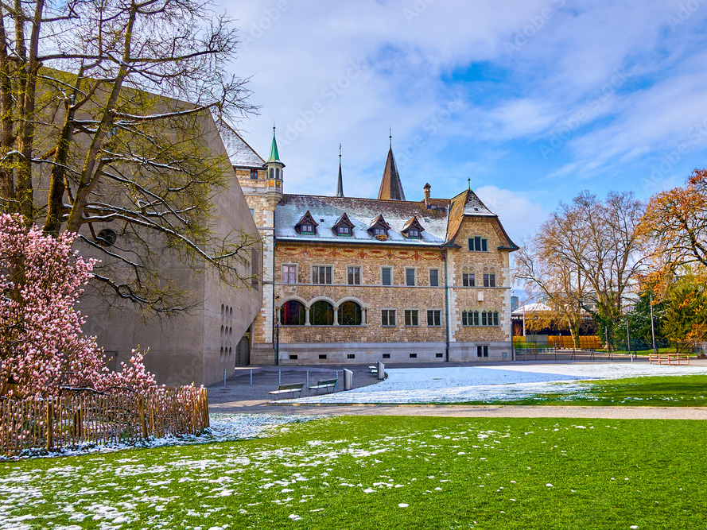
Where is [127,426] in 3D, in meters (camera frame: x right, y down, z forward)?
(-4.30, 3.07, 10.54)

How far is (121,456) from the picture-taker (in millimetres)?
9213

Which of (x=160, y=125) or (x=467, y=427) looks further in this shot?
(x=160, y=125)

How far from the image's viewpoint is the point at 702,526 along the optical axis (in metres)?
5.09

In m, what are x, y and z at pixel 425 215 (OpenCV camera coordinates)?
(6.05, -4.16, 46.09)

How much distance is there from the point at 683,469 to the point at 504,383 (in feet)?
52.1

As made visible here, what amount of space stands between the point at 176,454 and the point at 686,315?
1915 inches

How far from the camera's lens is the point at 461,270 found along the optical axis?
4296 cm

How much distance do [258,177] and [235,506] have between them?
37024 millimetres

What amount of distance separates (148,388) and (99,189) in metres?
9.42

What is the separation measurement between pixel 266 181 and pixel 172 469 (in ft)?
114

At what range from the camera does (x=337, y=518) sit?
553cm

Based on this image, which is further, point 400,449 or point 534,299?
point 534,299

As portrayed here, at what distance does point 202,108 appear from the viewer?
12.7 meters

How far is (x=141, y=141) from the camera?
1448cm

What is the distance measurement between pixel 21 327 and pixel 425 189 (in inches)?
1583

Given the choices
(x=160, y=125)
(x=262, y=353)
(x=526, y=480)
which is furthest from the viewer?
(x=262, y=353)

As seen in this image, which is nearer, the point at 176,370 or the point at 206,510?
the point at 206,510

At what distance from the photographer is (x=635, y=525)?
5144 millimetres

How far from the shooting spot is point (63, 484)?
7202 mm

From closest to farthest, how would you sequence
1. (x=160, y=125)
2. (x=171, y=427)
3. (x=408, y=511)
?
1. (x=408, y=511)
2. (x=171, y=427)
3. (x=160, y=125)

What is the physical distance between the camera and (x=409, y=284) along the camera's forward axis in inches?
1654

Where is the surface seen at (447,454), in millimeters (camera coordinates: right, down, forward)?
(1485, 2992, 8623)
